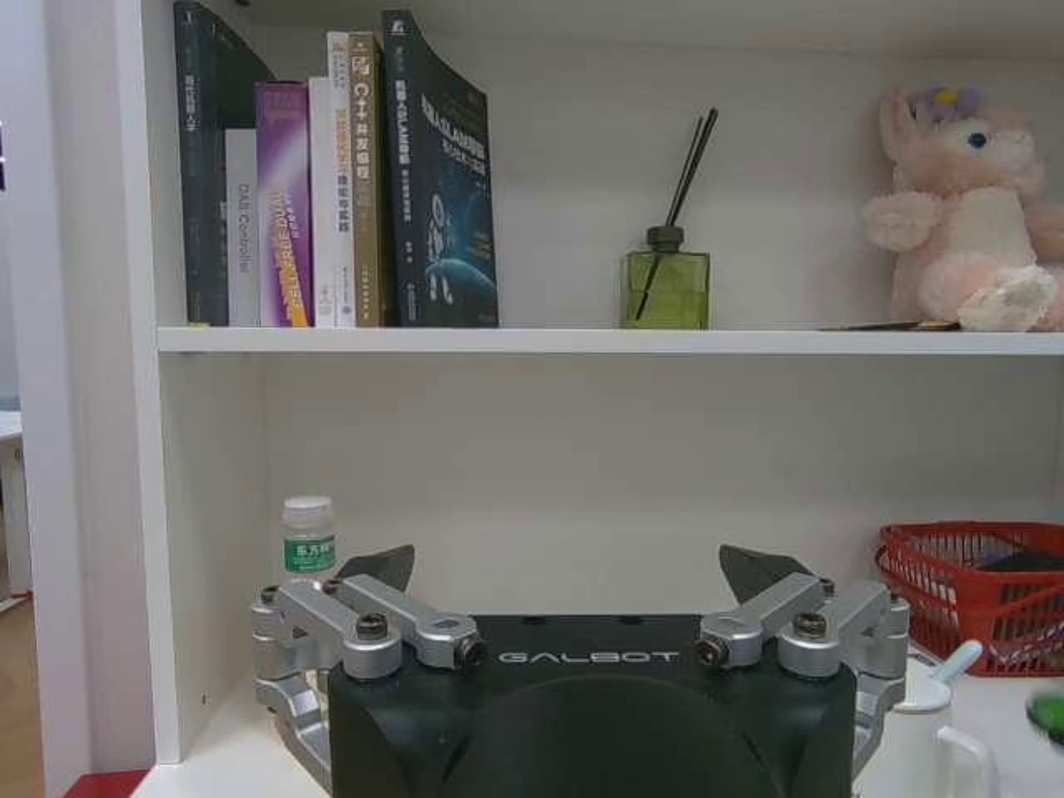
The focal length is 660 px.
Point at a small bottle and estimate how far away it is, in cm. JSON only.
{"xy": [308, 516], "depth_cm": 53.5}
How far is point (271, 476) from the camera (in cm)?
73.9
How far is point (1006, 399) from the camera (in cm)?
80.4
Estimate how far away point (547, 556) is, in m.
0.774
